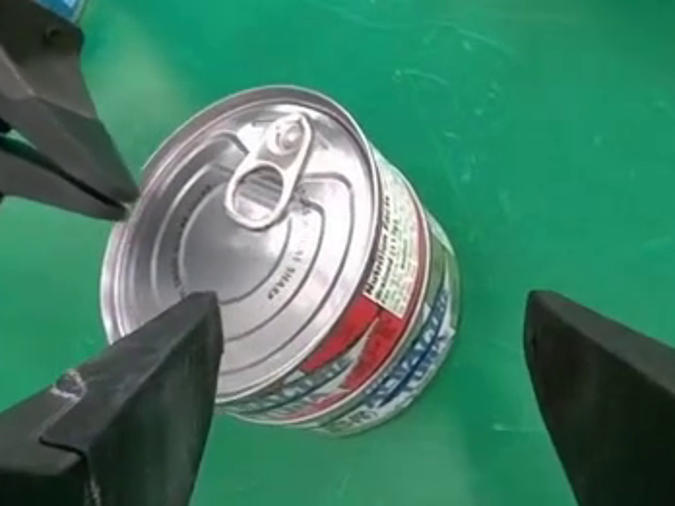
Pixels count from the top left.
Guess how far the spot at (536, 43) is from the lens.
about 21.4 centimeters

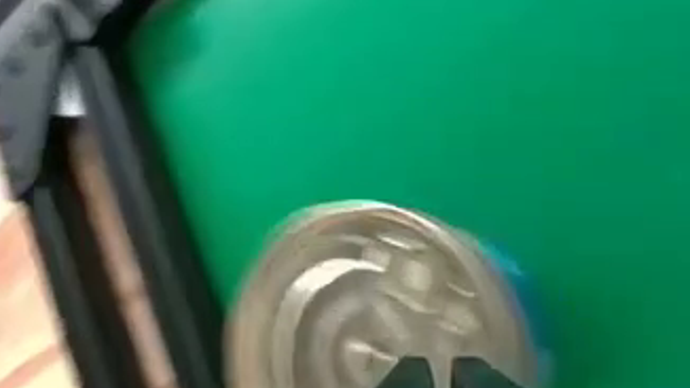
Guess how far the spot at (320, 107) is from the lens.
about 23.3 centimeters

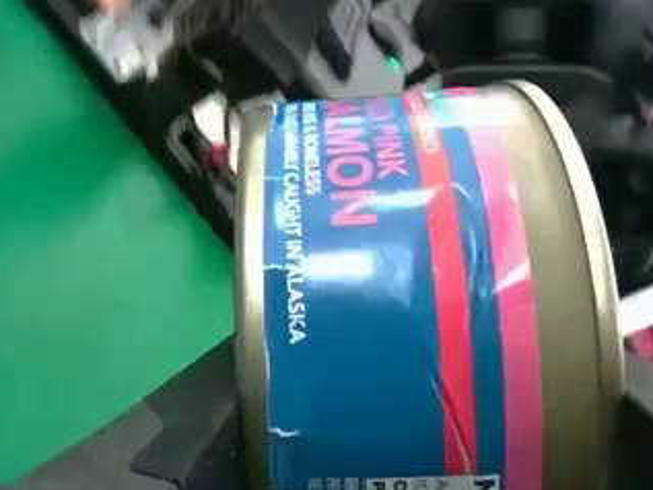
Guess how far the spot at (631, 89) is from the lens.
about 31.2 centimeters

